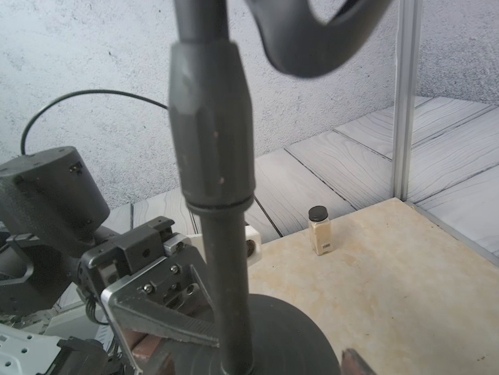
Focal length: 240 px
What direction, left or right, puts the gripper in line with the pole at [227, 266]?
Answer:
I'd say left.
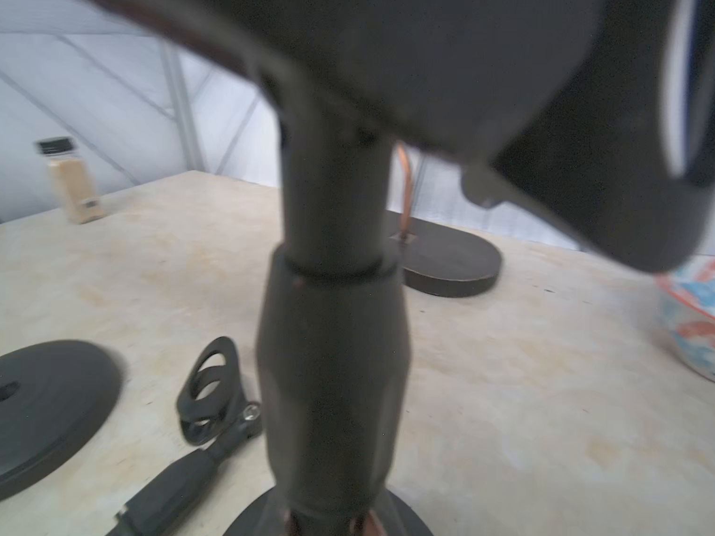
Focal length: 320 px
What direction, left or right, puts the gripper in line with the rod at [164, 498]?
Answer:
I'd say left.
